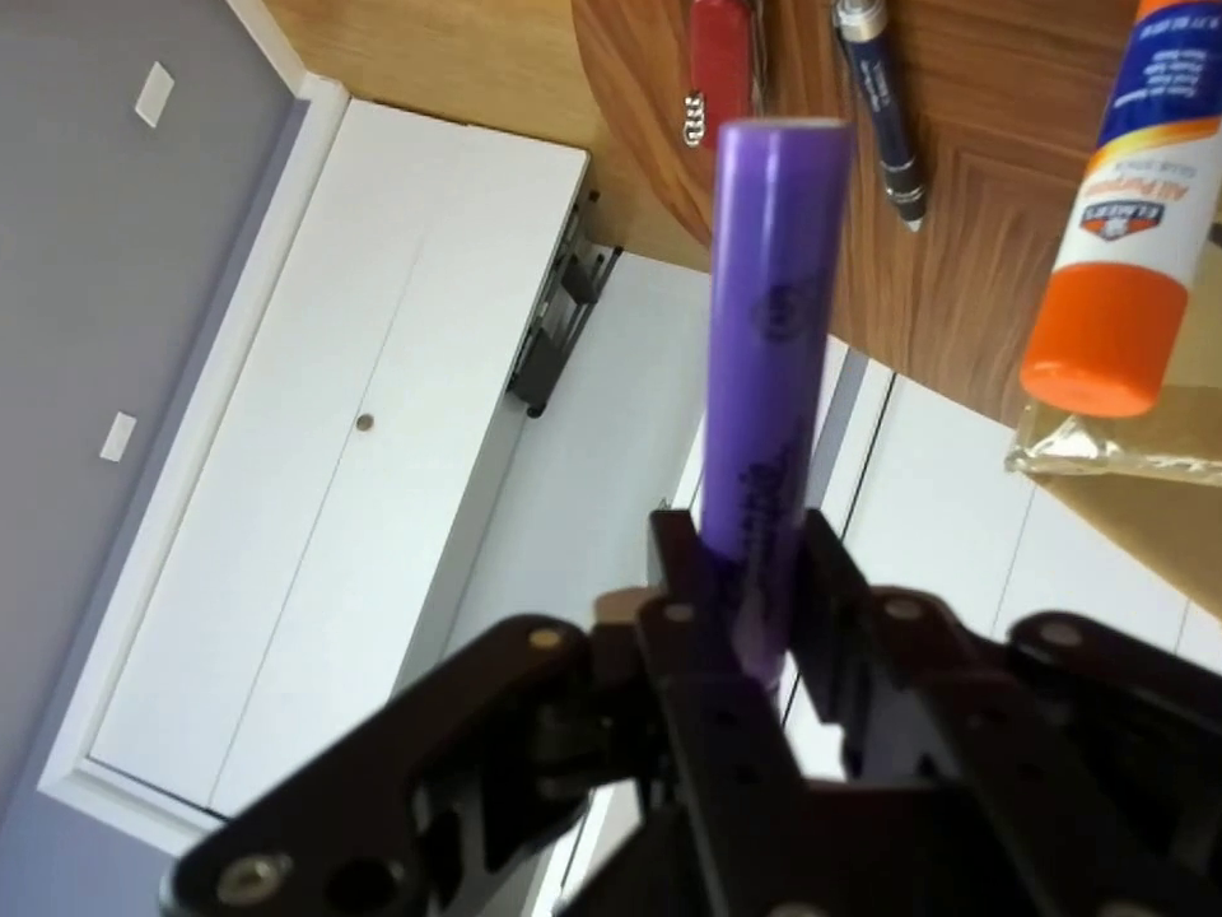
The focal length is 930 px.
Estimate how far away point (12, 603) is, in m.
2.083
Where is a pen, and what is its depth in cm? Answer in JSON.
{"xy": [880, 116], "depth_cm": 29.1}
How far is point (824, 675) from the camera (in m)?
0.139
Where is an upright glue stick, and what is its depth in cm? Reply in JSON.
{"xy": [1139, 229], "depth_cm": 19.3}
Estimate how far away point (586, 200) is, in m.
2.634
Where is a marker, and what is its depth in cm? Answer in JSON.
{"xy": [777, 280], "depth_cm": 12.3}
